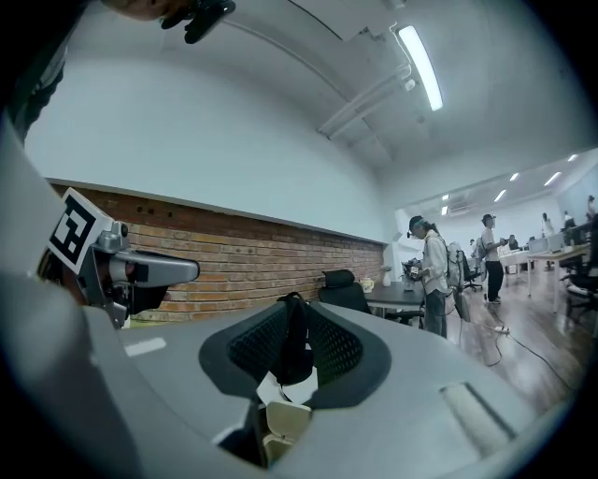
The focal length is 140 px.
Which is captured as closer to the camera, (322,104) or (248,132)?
(248,132)

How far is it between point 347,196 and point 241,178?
49.23 inches

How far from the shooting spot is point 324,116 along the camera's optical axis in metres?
1.652

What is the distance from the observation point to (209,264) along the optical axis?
747 millimetres

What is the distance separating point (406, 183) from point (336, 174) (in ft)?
5.529

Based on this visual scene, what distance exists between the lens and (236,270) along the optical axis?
84.4 cm

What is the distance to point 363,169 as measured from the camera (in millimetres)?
2254

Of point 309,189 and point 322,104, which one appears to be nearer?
point 309,189

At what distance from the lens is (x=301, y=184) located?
3.876 ft

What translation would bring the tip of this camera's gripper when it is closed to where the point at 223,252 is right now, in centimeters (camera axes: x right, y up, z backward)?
(-46.7, -5.7, -70.9)

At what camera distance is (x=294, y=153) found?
1.214m

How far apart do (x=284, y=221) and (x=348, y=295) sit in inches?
31.94

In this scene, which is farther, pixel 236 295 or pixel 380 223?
pixel 380 223

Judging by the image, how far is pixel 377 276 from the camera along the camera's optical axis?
2.092 metres

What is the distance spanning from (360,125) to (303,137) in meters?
1.160

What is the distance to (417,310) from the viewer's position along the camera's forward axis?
0.827 metres

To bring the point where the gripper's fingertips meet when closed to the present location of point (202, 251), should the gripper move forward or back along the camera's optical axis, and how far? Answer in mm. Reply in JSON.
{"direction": "forward", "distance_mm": 627}

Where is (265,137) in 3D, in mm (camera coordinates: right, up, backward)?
(-284, 809, -1032)

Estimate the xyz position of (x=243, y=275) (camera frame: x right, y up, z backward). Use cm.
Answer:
(-36.7, -26.7, -86.3)

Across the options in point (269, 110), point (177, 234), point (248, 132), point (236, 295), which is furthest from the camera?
point (269, 110)

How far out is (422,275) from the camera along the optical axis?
1059 millimetres

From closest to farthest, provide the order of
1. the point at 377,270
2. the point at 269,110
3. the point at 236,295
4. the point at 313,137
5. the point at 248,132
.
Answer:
the point at 236,295
the point at 248,132
the point at 269,110
the point at 313,137
the point at 377,270

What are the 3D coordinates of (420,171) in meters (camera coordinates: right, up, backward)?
(2.213, 1.157, -2.003)

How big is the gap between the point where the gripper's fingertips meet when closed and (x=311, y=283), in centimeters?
117.0

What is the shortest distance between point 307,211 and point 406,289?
1.329 metres

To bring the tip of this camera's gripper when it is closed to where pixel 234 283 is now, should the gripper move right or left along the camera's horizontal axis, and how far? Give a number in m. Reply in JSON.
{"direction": "left", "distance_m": 0.405}

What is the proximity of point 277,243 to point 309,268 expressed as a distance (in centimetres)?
38.5
